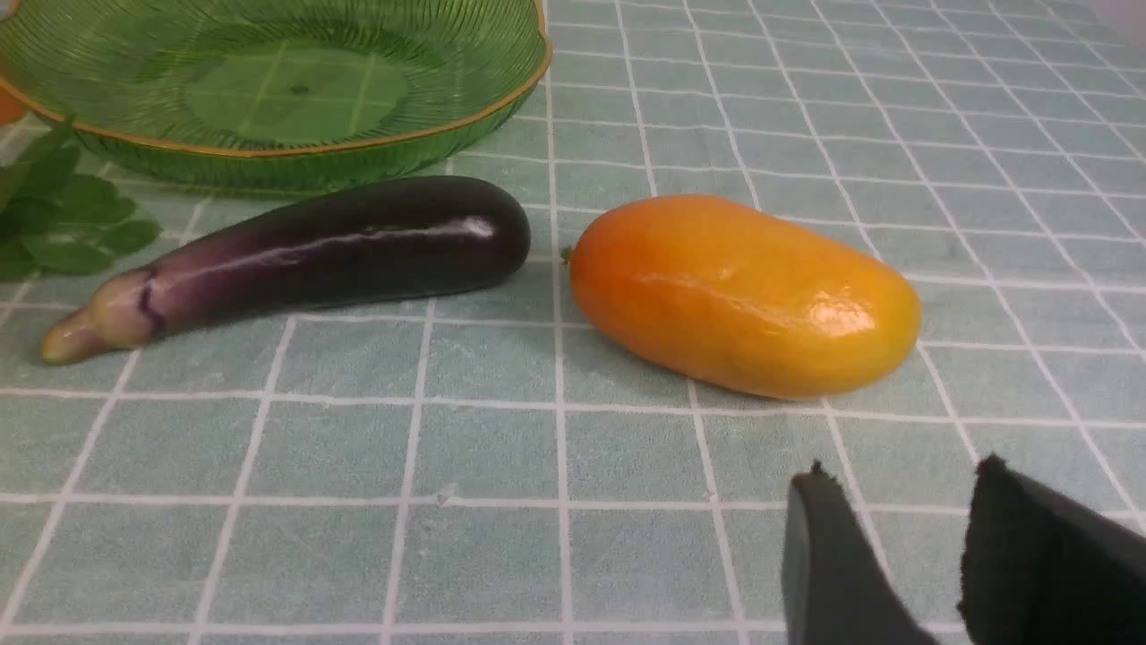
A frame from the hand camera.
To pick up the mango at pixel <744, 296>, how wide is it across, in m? 0.063 m.
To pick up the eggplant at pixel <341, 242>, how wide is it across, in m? 0.036 m.
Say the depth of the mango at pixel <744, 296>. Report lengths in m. 0.261 m.
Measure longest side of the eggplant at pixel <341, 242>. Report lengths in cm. 14.9 cm.
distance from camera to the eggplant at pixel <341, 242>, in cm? 28.6 cm.
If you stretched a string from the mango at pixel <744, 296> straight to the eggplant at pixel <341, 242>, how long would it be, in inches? 5.5 in.
